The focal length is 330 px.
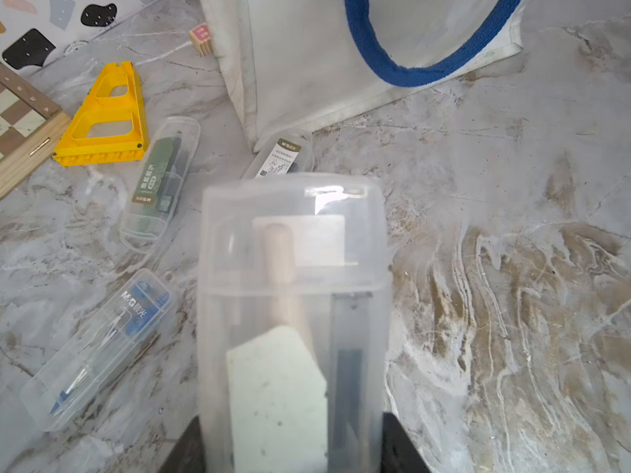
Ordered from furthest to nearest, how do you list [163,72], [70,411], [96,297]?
[163,72], [96,297], [70,411]

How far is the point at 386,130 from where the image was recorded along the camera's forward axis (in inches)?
13.45

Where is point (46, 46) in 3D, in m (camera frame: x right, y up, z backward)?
(-0.356, 0.234, -0.423)

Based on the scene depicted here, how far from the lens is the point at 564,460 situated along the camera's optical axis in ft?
0.737

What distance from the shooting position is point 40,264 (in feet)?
0.951

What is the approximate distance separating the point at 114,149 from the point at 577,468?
44.9cm

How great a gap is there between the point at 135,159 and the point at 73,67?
0.176 m

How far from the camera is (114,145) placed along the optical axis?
0.325 meters

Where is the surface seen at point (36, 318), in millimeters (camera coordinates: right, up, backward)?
(-240, -66, -269)

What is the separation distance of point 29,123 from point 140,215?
0.536 ft

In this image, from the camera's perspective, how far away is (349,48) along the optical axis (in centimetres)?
27.6

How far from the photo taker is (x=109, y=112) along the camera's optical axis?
355 mm

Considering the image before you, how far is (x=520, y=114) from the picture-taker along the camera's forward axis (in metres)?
0.345

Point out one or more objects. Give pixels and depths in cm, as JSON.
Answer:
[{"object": "green case", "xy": [158, 178], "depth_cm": 30.2}, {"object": "labelled case", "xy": [281, 158], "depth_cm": 30.8}, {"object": "blue case", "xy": [104, 346], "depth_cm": 24.3}]

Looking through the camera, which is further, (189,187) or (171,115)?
(171,115)

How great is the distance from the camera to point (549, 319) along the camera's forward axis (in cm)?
26.2

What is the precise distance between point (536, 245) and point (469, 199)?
2.49 inches

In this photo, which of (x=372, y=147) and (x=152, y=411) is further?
(x=372, y=147)
